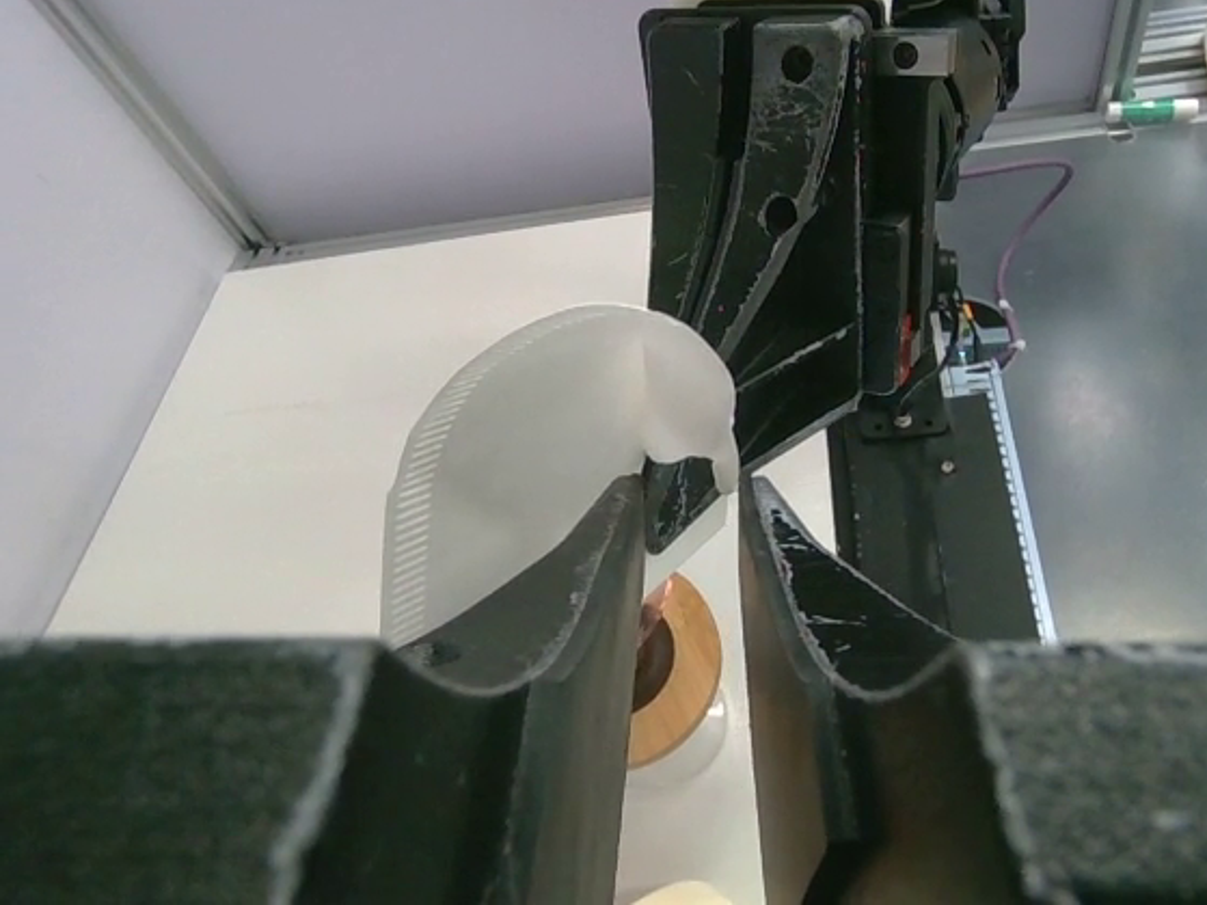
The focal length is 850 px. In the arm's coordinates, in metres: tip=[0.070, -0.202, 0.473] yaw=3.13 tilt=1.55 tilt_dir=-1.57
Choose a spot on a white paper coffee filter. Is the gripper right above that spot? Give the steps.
White paper coffee filter: pixel (592, 392)
Where the gripper would land: (845, 884)
Error right in the image: about -0.013 m
Error up in the image: about 0.009 m
Image right, in the arm's axes = (cos(yaw), sin(yaw)) = (cos(3.13), sin(3.13)) = (-1.000, 0.012)
Image up, in the arm's axes = (-sin(yaw), cos(yaw)) = (-0.012, -1.000)
Move = error right * image right + error up * image up = -0.013 * (-1.000, 0.012) + 0.009 * (-0.012, -1.000) = (0.013, -0.009) m
Goal = tip + move = (0.070, -0.202) + (0.013, -0.009) = (0.083, -0.211) m
Distance to move = sqrt(0.013^2 + (-0.009)^2) = 0.016 m
Lined up (within 0.02 m)? 0.016 < 0.02, so yes
